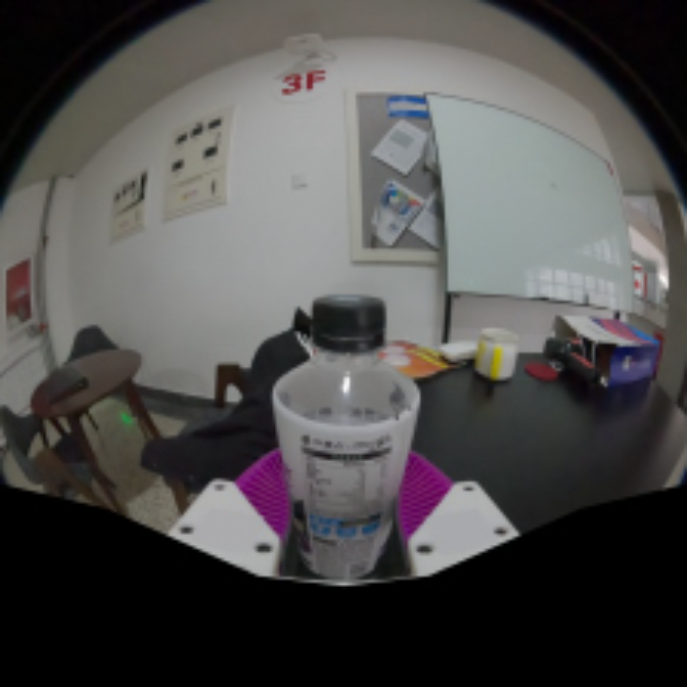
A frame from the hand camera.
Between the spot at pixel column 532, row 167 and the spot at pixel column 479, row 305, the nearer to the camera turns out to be the spot at pixel column 532, row 167.
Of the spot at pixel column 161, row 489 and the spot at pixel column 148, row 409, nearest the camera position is the spot at pixel column 161, row 489.
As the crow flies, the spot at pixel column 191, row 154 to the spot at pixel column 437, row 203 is 154.1 centimeters.
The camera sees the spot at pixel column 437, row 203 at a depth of 113.9 centimeters.
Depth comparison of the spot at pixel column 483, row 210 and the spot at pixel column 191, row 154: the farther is the spot at pixel column 191, row 154.
